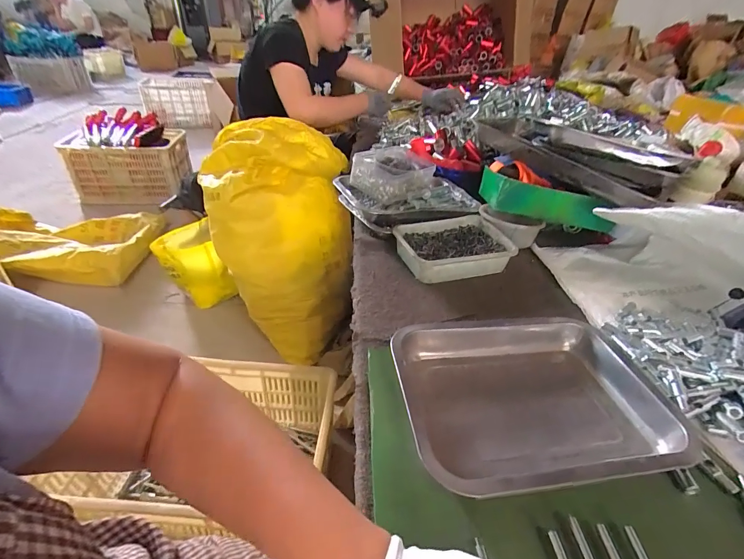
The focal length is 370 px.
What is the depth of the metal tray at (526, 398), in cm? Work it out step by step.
Endpoints: (417, 451), (680, 411)
Physical span: about 26.6 cm
Span in pixels = sqrt((680 - 417)^2 + (451 - 411)^2) = 266 px
Depth = focal length * physical span / span in pixels = 370 * 26.6 / 266 = 37.0 cm
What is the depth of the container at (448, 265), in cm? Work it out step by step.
Endpoints: (400, 257), (511, 241)
Physical span: about 18.5 cm
Span in pixels = sqrt((511 - 400)^2 + (257 - 241)^2) = 112 px
Depth = focal length * physical span / span in pixels = 370 * 18.5 / 112 = 61.1 cm
